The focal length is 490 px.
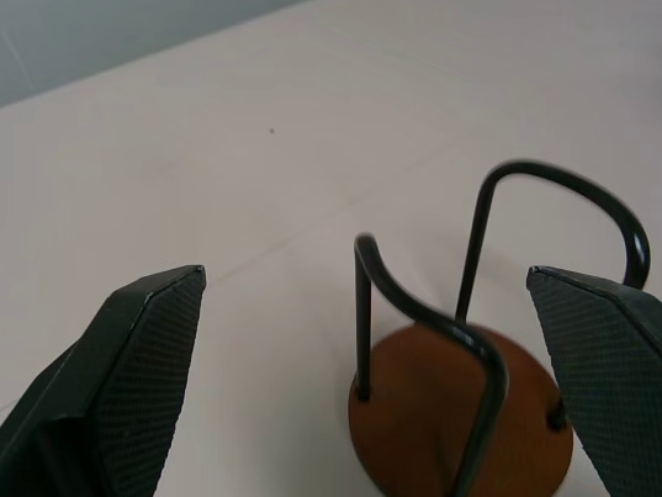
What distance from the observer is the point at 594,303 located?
0.269 feet

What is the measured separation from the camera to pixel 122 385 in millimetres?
64

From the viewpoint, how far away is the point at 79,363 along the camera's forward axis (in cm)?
6.4

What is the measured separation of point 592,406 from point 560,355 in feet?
0.04

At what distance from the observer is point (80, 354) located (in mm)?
65

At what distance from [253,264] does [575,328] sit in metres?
0.25

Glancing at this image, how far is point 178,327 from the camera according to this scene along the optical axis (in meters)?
0.09

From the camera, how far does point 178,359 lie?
85 millimetres

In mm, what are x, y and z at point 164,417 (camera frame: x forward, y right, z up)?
(78, -27, -28)

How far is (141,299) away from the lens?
0.08m

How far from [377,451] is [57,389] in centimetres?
17.0

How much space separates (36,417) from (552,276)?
9.1 centimetres

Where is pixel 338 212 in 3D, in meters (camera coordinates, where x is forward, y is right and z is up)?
(0.353, 0.005, 0.026)

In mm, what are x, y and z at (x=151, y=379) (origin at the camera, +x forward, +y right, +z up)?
(73, -27, -20)

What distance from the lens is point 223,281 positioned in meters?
0.31

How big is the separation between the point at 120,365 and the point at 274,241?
27.6 centimetres

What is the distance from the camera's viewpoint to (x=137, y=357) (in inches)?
2.68
